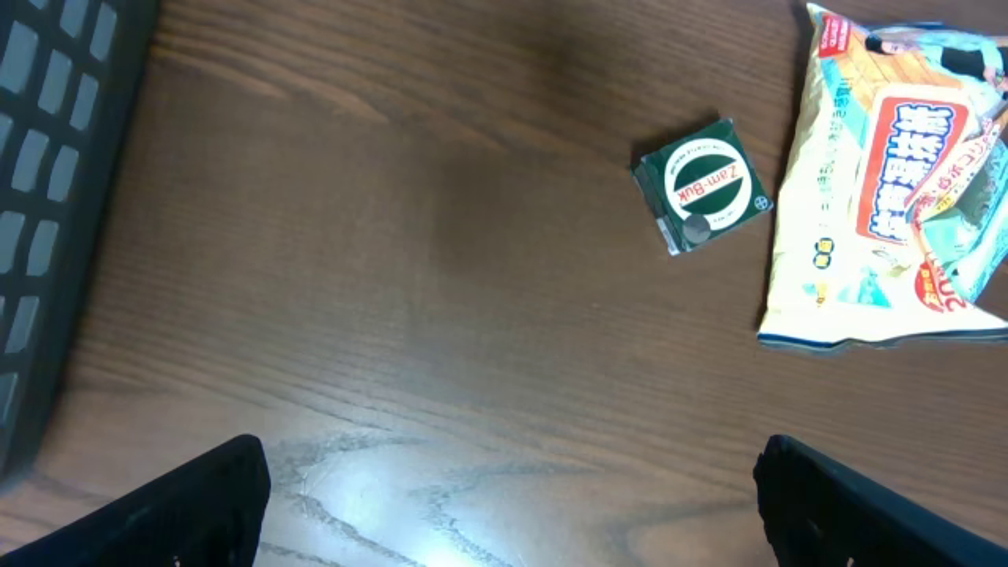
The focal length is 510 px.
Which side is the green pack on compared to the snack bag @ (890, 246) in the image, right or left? Left.
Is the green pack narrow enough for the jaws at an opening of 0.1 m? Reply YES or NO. YES.
